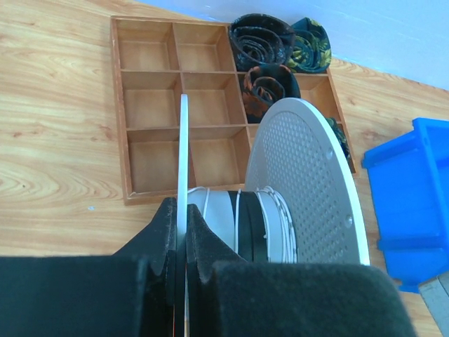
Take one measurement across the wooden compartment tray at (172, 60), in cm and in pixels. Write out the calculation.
Actual span ~ 17.8 cm
Edge pixels: (117, 111), (241, 100)
Apparent span = sqrt((241 - 117)**2 + (111 - 100)**2) = 124 px
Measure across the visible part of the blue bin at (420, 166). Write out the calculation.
Actual span ~ 23.3 cm
Edge pixels: (418, 118), (418, 284)
Apparent span = 284 - 118 = 166 px
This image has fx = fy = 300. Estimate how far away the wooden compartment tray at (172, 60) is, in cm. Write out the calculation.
Distance = focal length * actual span / apparent span = 300 * 17.8 / 124 = 43.1 cm
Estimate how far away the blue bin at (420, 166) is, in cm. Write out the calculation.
Distance = focal length * actual span / apparent span = 300 * 23.3 / 166 = 42.1 cm
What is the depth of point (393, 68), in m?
0.59
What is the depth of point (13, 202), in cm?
36.6
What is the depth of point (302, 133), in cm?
15.4
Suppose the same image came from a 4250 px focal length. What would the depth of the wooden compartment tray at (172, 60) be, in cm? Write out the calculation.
Distance = focal length * actual span / apparent span = 4250 * 17.8 / 124 = 610.1 cm
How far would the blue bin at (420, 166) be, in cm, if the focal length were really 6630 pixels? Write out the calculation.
Distance = focal length * actual span / apparent span = 6630 * 23.3 / 166 = 930.6 cm
